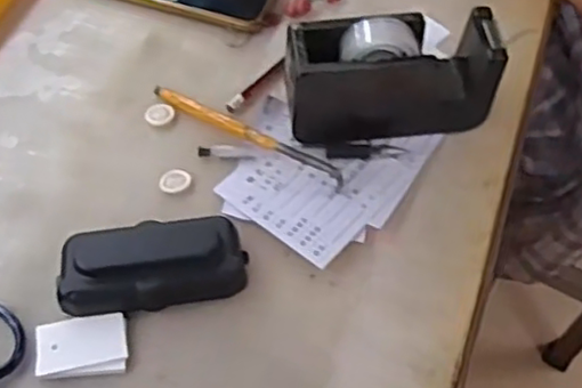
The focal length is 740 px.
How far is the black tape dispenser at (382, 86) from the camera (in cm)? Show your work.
Edge pixels: (286, 87), (506, 67)
Actual span ≈ 14.3 cm
Span in the image = sqrt((506 - 286)^2 + (87 - 67)^2) = 221 px
Distance from the camera = focal length * actual span / span in the image = 740 * 14.3 / 221 = 47.9 cm
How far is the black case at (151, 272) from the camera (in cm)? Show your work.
Edge pixels: (56, 280), (246, 253)
Actual span ≈ 11.3 cm
Span in the image = sqrt((246 - 56)^2 + (280 - 253)^2) = 192 px
Distance from the camera = focal length * actual span / span in the image = 740 * 11.3 / 192 = 43.6 cm
